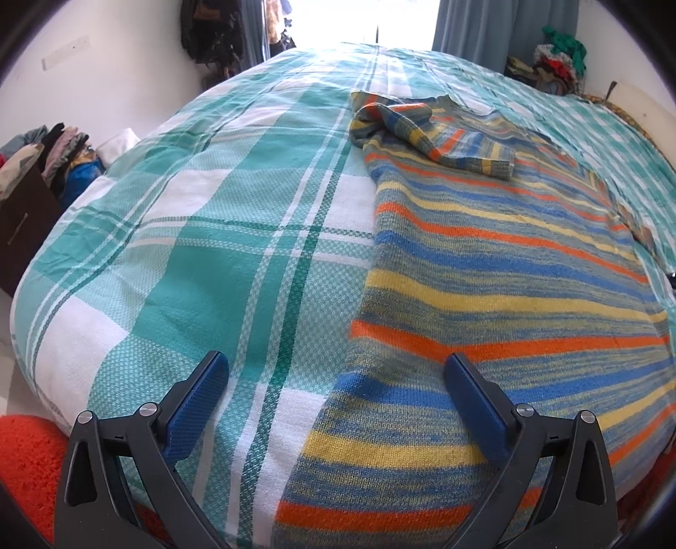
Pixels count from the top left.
Can you tell how far the striped knit sweater at pixel [485, 262] is from the camera?
1: 7.3 centimetres
2: 13.6 centimetres
2
Can you tell how far the checked bed at pixel [203, 236] is from the camera?
1: 63.0 centimetres
2: 15.6 centimetres
3: 31.3 centimetres
4: 126.8 centimetres
2
Can you tell how far the point at [416, 289] is from the camera?
1: 12.0 centimetres
2: 6.6 centimetres
3: 3.6 centimetres
1
Can you tell how far the point at [472, 399] is from the camera?
1: 46.8 centimetres
2: 14.2 centimetres
3: 7.9 centimetres
4: 25.8 centimetres
3
Can you tell how far the point at [333, 366] is from the camera?
1: 14.9 centimetres
2: 10.6 centimetres
3: 21.0 centimetres
2
Can you tell how far the point at [160, 102] is from the camera?
1: 58.5 centimetres
2: 125.3 centimetres
2
